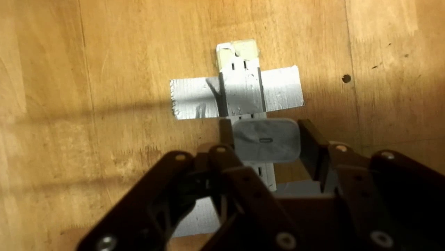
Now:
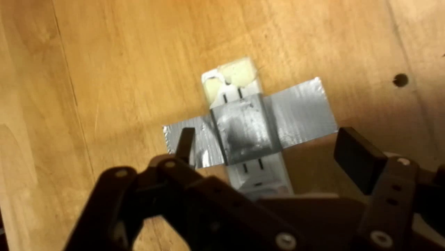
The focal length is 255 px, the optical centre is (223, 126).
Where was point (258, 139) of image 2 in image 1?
[254, 100]
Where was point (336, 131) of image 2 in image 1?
[301, 105]
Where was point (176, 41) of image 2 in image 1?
[193, 12]
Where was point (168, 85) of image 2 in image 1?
[180, 47]
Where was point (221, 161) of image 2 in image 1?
[217, 114]
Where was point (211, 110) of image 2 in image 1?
[220, 73]
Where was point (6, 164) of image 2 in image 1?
out of view
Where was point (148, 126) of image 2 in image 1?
[156, 78]
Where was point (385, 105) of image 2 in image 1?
[334, 93]
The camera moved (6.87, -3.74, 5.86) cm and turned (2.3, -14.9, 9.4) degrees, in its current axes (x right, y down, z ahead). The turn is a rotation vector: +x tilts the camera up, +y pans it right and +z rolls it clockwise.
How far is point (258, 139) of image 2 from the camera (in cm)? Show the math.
Match in image 1: (254, 100)
Lens distortion: small
Corrected for the turn = (254, 100) rotated by (-2.3, 14.9, -9.4) degrees = (320, 98)
Disparity in x = 320 - 258 = 62 px
Pixels from centre = 320 - 223 = 97 px
Depth = (focal length * move right - pixels from centre * move ahead) / disparity = (255 * 6.87 - 97 * 5.86) / 62 = (1751.85 - 568.42) / 62 = 1183.43 / 62 = 19.1 cm
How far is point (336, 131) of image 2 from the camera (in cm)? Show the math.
Match in image 1: (301, 105)
Lens distortion: small
Corrected for the turn = (301, 105) rotated by (-2.3, 14.9, -9.4) degrees = (377, 94)
Disparity in x = 377 - 336 = 41 px
Pixels from centre = 377 - 223 = 154 px
Depth = (focal length * move right - pixels from centre * move ahead) / disparity = (255 * 6.87 - 154 * 5.86) / 41 = (1751.85 - 902.44) / 41 = 849.41 / 41 = 20.7 cm
